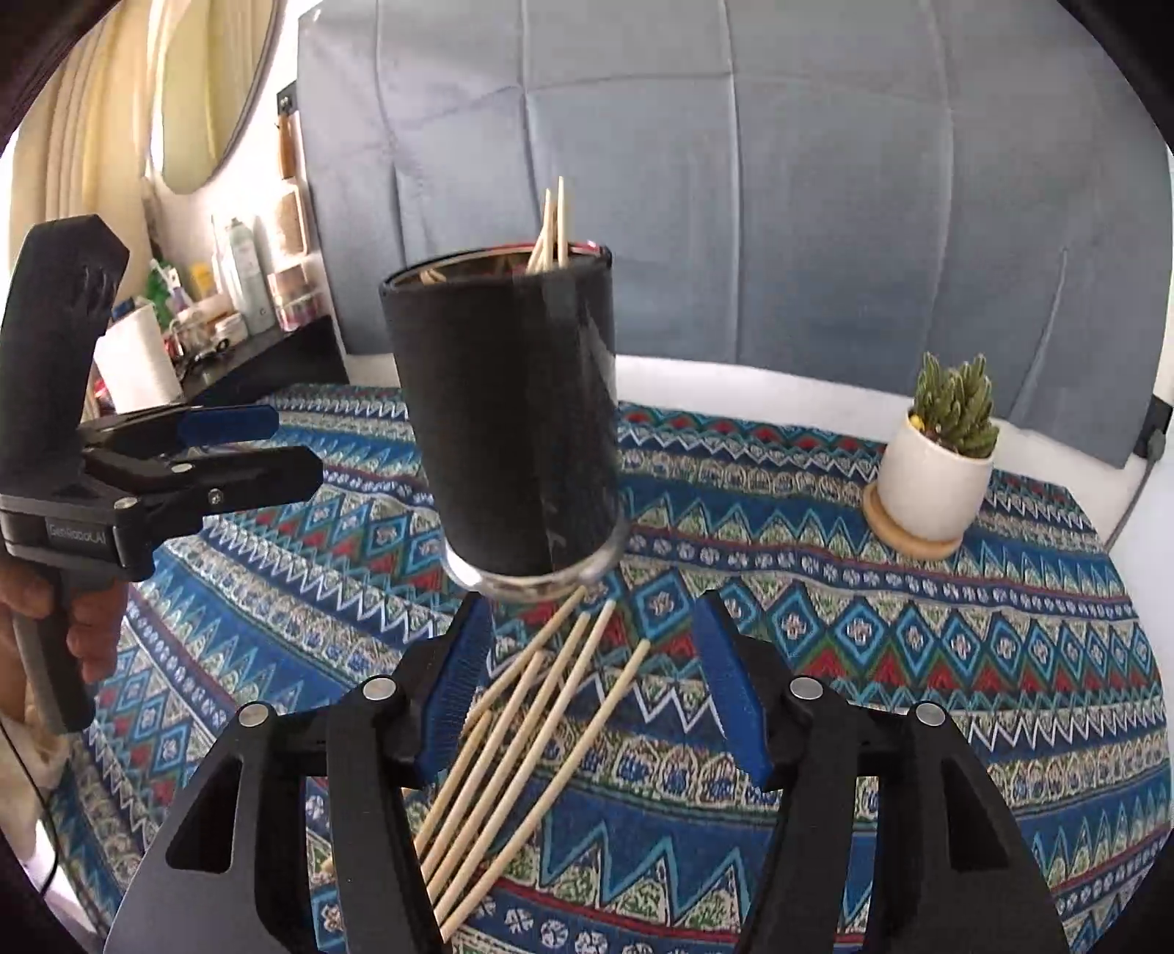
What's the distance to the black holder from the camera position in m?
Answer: approx. 0.178 metres
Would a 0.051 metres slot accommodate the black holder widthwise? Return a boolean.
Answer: false
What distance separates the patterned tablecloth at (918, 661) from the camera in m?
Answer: approx. 0.174 metres
